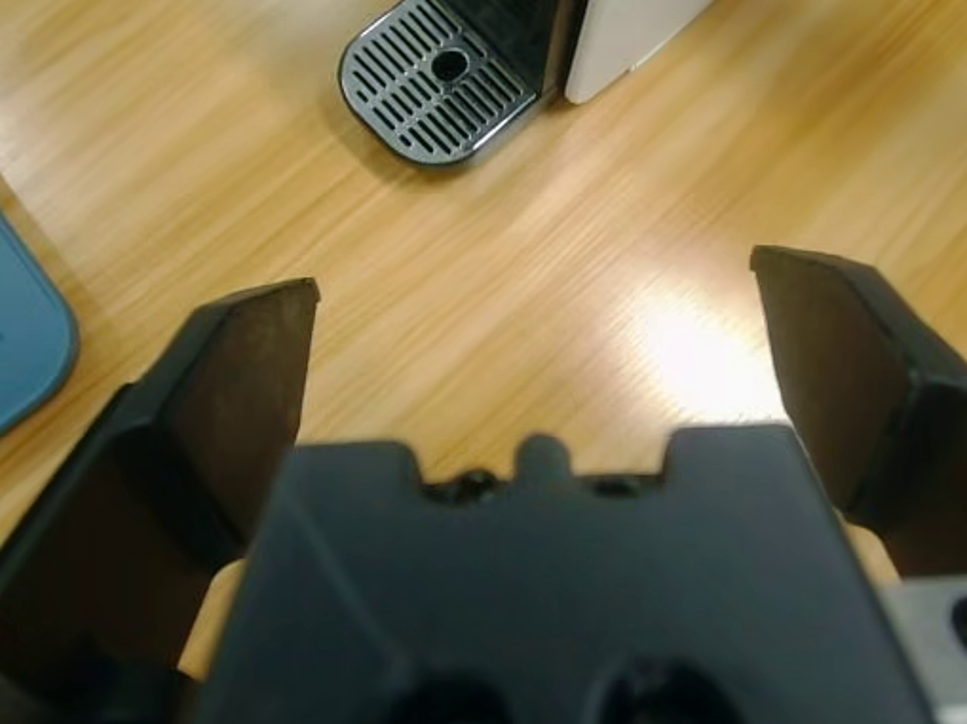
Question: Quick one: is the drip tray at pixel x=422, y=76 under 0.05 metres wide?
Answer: no

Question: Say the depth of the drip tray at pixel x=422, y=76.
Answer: about 11 inches

